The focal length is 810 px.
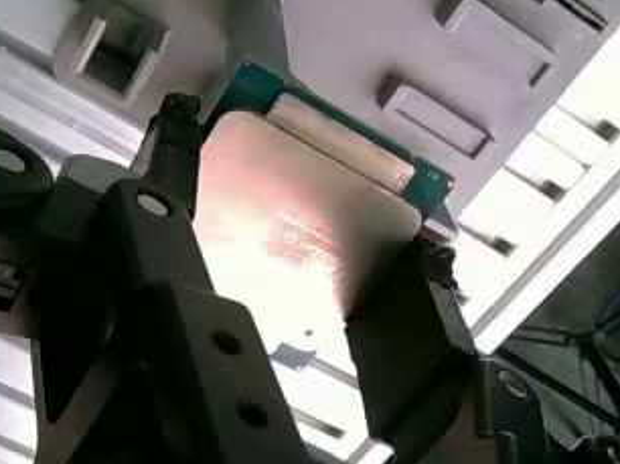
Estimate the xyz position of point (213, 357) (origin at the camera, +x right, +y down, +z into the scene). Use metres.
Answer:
(-0.010, 0.013, 0.081)

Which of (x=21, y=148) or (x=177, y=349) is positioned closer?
(x=177, y=349)

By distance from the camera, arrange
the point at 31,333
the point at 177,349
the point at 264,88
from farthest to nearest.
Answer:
the point at 264,88 → the point at 31,333 → the point at 177,349

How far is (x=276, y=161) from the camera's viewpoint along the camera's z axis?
0.456 ft

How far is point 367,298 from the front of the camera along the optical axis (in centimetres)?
15.5

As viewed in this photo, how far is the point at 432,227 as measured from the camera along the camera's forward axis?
151 millimetres

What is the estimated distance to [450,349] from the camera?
127 millimetres

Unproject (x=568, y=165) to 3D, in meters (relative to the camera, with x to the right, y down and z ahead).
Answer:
(0.133, -0.034, 0.433)

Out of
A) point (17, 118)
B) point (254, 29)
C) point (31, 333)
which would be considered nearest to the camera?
point (31, 333)

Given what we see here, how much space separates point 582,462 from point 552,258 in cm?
36.3

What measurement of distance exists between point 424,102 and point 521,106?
0.051 metres

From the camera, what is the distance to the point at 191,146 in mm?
133

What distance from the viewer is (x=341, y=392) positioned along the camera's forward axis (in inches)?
19.52

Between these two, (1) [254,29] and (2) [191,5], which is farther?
(2) [191,5]

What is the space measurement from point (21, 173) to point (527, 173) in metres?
0.365

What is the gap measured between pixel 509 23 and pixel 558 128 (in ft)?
0.235

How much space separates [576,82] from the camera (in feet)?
1.346

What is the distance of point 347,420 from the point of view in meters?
0.507

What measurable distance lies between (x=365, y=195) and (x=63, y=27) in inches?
10.99

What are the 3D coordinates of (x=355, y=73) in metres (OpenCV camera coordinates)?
(0.021, -0.075, 0.392)

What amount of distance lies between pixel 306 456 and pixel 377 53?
0.331 m

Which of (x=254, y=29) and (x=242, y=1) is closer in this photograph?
(x=254, y=29)

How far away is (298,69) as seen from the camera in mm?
389
